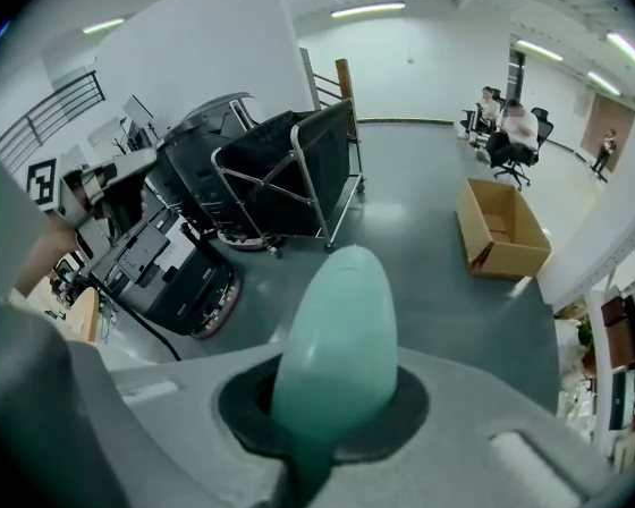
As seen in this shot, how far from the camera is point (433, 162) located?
1579mm

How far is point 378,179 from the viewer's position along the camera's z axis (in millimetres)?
1565

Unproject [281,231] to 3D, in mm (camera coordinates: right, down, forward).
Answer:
(-227, -139, 1074)

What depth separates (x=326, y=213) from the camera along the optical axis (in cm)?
95.8

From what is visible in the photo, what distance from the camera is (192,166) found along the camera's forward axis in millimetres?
867

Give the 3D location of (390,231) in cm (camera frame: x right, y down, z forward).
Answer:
(51.3, -15.5, 113.5)

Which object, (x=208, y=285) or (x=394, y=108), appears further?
(x=394, y=108)

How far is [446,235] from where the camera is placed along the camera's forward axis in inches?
39.02

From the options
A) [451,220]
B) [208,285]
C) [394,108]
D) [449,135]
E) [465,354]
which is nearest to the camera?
[465,354]

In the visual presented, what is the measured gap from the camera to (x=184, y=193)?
1.254 metres

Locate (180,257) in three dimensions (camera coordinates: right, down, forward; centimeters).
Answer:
(-70.5, 2.4, 76.6)

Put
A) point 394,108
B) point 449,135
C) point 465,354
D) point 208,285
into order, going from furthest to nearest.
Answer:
point 394,108, point 449,135, point 208,285, point 465,354

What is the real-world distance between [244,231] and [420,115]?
3.865 metres

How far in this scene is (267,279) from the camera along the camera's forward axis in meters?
1.168

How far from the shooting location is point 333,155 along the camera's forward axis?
86.9cm

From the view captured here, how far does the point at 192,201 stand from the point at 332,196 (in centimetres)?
125.4

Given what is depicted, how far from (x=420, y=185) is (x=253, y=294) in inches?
66.19

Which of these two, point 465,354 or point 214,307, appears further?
point 214,307

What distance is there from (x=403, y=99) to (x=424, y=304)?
3.814 meters

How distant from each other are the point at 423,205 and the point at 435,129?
2.479 metres

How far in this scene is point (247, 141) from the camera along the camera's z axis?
32.85 inches

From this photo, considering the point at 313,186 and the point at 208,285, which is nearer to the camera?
the point at 313,186

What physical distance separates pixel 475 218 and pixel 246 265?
156.7 cm
